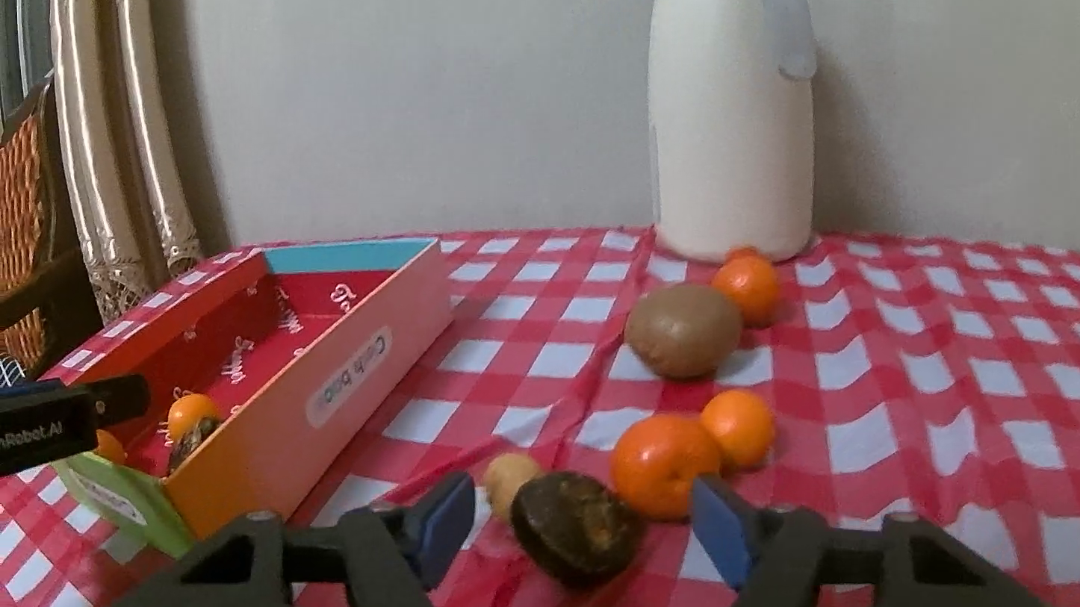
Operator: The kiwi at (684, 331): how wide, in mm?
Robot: For the kiwi at (684, 331), the width is 53 mm.
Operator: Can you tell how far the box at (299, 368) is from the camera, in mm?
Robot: The box at (299, 368) lies at roughly 220 mm from the camera.
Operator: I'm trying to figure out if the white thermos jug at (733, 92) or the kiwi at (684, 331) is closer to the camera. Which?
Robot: The nearer to the camera, of the white thermos jug at (733, 92) and the kiwi at (684, 331), is the kiwi.
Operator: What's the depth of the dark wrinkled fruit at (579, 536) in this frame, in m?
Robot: In camera coordinates, the dark wrinkled fruit at (579, 536) has a depth of 0.167 m.
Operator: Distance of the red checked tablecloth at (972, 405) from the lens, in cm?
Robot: In camera coordinates, the red checked tablecloth at (972, 405) has a depth of 22.1 cm.
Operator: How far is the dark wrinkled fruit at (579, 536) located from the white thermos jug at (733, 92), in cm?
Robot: The segment joining the dark wrinkled fruit at (579, 536) and the white thermos jug at (733, 92) has a length of 30.9 cm.
